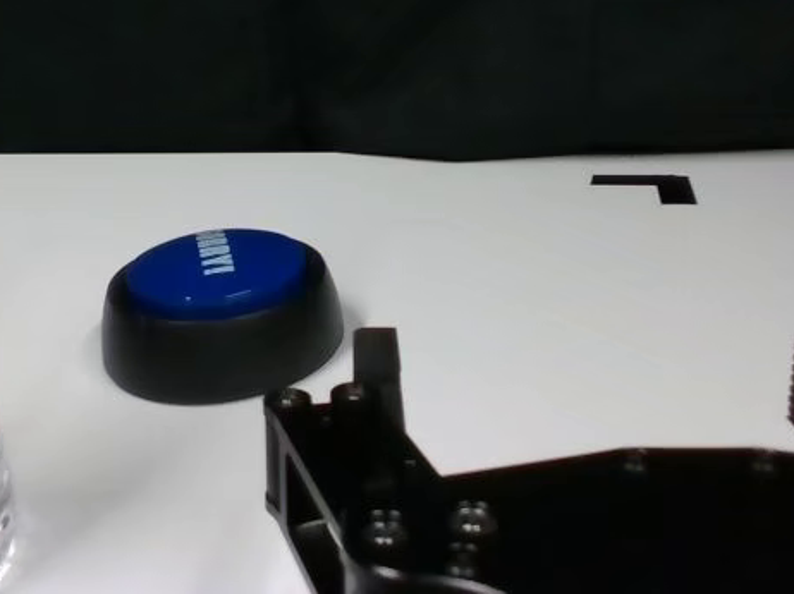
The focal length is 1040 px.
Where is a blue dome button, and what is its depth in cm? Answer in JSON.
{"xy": [213, 275], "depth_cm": 35.5}
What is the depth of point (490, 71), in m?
0.550
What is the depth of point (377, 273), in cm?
43.7
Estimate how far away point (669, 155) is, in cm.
55.5
